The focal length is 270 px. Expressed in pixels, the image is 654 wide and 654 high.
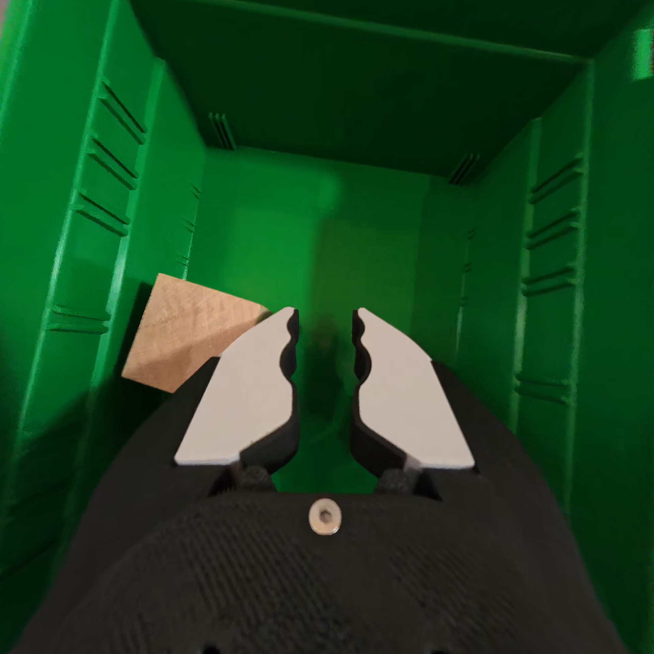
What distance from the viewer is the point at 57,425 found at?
0.110 m

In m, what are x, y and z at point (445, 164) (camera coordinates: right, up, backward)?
(0.077, 0.106, -0.178)

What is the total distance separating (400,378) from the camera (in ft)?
0.287

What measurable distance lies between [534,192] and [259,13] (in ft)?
0.486

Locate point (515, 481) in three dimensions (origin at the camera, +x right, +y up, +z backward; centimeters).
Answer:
(4.1, -3.4, -6.0)

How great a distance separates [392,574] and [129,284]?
153 millimetres

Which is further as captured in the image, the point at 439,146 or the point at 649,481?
the point at 439,146

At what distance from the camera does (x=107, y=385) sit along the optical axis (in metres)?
0.130

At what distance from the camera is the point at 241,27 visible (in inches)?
4.74

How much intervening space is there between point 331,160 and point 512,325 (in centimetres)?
15.4

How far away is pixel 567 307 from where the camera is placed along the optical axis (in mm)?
111

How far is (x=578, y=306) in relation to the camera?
0.107m

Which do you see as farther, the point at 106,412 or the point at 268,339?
the point at 106,412

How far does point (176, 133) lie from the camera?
0.507ft

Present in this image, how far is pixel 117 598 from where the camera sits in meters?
0.041

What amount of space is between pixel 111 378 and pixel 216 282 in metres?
0.078

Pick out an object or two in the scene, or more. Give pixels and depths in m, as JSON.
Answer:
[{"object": "pale wooden cube", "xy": [184, 329], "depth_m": 0.124}]

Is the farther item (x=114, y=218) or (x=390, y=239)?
(x=390, y=239)
